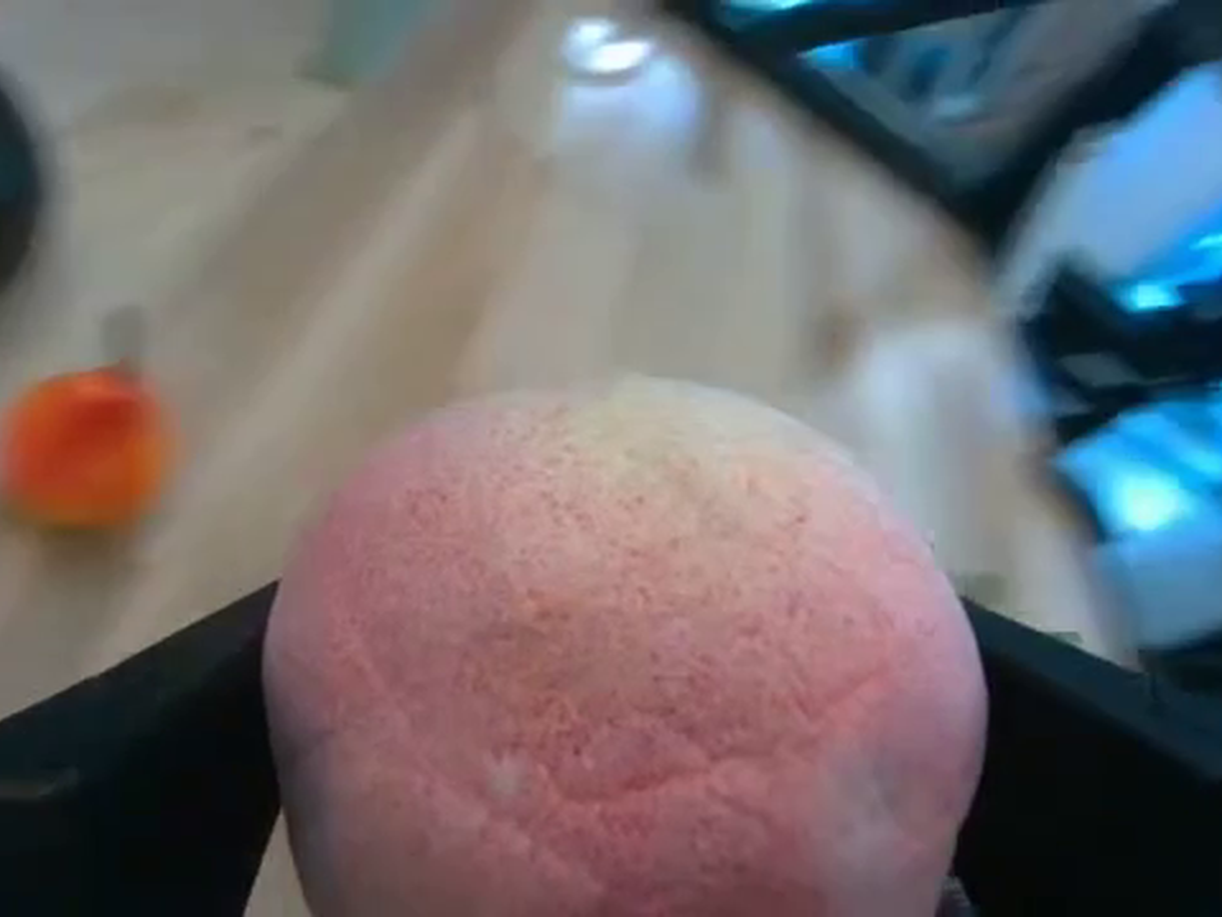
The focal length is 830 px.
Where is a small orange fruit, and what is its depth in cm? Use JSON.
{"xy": [82, 449], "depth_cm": 15.3}
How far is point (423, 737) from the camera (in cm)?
6.7
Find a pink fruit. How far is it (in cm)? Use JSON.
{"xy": [625, 689], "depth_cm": 6.5}
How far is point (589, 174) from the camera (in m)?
0.381
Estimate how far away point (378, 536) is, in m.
0.075
